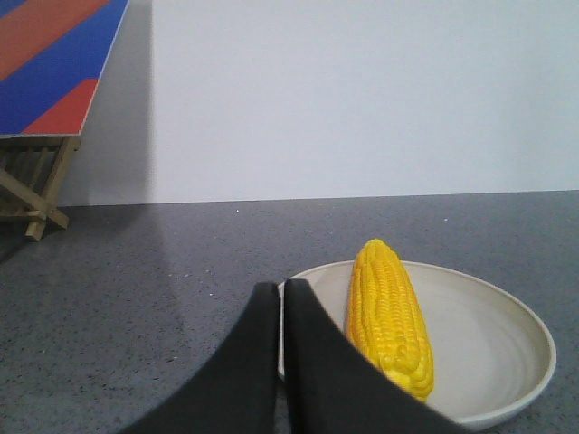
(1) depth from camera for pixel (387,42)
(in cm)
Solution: Around 63.3 cm
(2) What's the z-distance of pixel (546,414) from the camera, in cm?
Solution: Around 25.8 cm
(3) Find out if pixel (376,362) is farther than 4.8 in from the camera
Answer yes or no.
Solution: Yes
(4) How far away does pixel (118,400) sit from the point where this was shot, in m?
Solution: Around 0.274 m
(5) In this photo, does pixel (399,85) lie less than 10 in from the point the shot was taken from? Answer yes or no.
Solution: No
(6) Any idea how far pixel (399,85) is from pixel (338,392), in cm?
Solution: Around 63.8 cm
